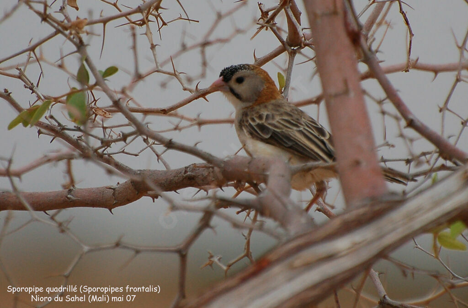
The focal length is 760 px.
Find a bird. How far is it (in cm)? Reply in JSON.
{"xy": [279, 126], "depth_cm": 38.1}
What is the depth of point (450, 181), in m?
0.197
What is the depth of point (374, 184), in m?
0.199
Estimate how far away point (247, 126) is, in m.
0.391
